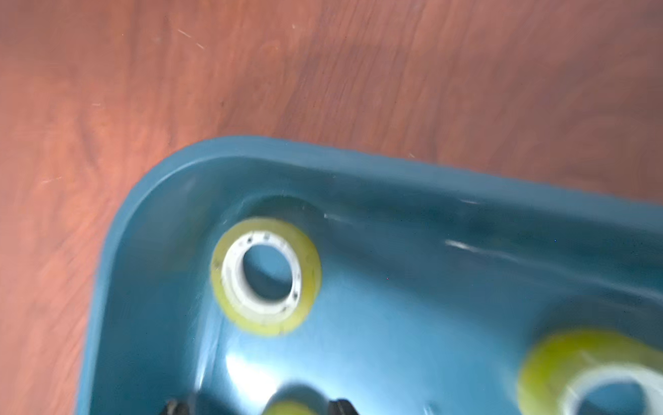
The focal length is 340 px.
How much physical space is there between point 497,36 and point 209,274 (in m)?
0.152

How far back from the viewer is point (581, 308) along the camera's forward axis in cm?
14.1

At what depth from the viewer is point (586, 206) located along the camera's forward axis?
3.26 inches

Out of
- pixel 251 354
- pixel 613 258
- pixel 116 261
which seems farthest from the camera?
pixel 251 354

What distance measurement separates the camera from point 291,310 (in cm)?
13.9

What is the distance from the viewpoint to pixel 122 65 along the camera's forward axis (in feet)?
0.547

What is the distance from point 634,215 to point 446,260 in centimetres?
6.8

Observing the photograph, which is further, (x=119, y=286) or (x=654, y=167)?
(x=654, y=167)

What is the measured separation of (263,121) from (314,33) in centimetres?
4.2

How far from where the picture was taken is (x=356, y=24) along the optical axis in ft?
0.508

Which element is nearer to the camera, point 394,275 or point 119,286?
point 119,286

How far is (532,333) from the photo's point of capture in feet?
0.469

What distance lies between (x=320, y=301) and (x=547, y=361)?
83 millimetres

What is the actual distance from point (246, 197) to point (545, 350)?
128mm

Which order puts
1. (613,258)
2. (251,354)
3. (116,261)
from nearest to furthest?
1. (116,261)
2. (613,258)
3. (251,354)

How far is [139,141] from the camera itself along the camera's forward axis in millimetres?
166

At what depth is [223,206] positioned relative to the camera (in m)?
0.146

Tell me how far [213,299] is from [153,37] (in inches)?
5.06

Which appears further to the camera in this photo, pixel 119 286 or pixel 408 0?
pixel 408 0

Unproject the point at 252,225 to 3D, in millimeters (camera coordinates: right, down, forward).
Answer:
(-35, 7, 141)

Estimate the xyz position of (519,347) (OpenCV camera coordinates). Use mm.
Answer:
(69, 50, 143)

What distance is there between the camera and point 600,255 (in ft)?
0.442

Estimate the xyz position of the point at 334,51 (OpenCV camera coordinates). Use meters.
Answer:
(-0.001, -0.063, 0.156)
